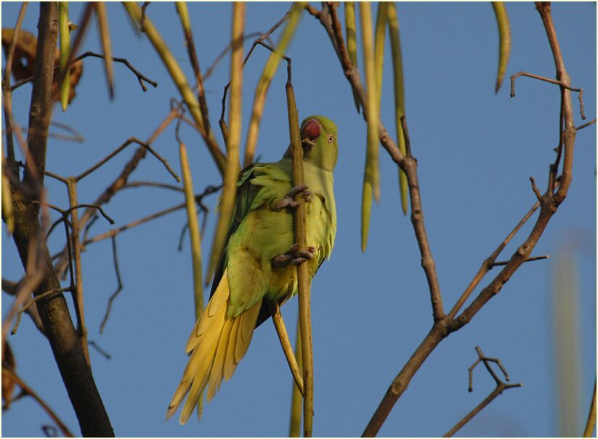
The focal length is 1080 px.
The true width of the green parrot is 0.08 meters.
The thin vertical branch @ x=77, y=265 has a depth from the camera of 0.82 meters.
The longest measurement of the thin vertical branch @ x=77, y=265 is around 0.14 meters.
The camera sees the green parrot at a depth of 1.00 meters.
